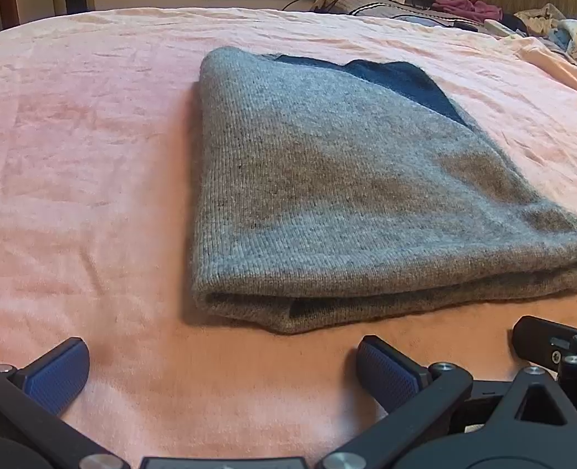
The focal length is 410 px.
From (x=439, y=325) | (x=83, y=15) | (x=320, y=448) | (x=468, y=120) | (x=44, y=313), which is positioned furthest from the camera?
(x=83, y=15)

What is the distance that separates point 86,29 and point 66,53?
14.6cm

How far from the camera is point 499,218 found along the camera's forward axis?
0.629 ft

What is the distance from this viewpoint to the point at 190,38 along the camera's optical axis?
469mm

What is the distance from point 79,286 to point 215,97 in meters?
0.131

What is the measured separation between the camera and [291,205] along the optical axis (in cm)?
18.1

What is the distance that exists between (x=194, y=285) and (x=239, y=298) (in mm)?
17

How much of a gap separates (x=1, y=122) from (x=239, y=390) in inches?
11.34

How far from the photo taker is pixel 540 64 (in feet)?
1.968

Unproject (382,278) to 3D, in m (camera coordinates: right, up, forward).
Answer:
(0.035, -0.016, 0.153)

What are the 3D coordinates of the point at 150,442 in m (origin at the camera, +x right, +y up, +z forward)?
(-0.041, -0.066, 0.113)

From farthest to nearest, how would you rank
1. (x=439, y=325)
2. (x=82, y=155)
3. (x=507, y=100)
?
1. (x=507, y=100)
2. (x=82, y=155)
3. (x=439, y=325)

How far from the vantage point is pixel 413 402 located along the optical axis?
0.082 meters

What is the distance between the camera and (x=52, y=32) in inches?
20.09

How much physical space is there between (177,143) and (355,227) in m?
0.137

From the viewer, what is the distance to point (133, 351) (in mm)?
138

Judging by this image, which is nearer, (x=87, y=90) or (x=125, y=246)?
(x=125, y=246)

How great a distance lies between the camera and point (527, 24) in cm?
134.9

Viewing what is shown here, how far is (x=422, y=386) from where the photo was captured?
0.098 meters

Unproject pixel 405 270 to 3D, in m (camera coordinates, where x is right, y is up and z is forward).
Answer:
(0.045, -0.014, 0.155)

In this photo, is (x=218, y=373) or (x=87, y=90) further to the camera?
(x=87, y=90)

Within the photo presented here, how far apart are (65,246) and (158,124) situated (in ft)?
0.435

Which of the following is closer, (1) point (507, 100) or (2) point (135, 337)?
(2) point (135, 337)
